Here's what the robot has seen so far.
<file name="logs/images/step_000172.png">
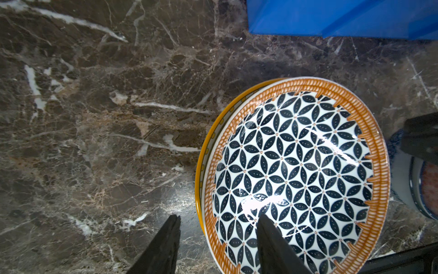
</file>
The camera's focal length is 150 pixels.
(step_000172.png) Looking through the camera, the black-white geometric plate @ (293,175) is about 17.7 centimetres away.
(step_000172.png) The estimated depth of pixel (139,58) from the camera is 16.2 centimetres.
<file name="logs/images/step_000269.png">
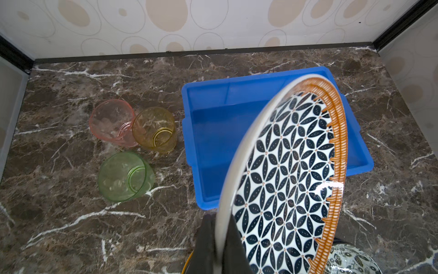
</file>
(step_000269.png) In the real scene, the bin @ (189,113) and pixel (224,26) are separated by 31.9 centimetres, point to point.
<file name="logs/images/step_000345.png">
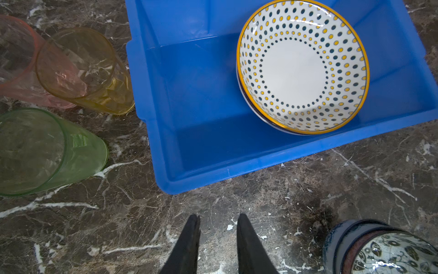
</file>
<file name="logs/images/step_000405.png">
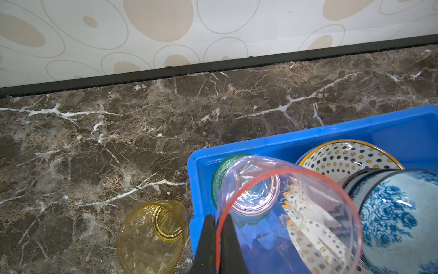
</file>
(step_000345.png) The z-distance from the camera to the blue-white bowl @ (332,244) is 20.5 centimetres.
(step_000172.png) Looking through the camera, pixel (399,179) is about 18.6 centimetres away.
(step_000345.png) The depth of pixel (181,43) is 27.9 centimetres.
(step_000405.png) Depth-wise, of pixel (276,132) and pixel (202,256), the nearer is pixel (202,256).
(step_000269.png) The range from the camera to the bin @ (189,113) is 31.4 centimetres.
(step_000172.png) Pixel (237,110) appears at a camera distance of 12.5 centimetres.
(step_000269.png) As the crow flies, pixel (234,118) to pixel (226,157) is 10.3 centimetres.
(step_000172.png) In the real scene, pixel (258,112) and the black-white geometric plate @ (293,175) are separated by 8.5 centimetres, point to point.
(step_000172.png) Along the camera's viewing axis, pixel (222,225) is 14.5 centimetres out.
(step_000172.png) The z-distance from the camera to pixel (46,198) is 15.1 centimetres.
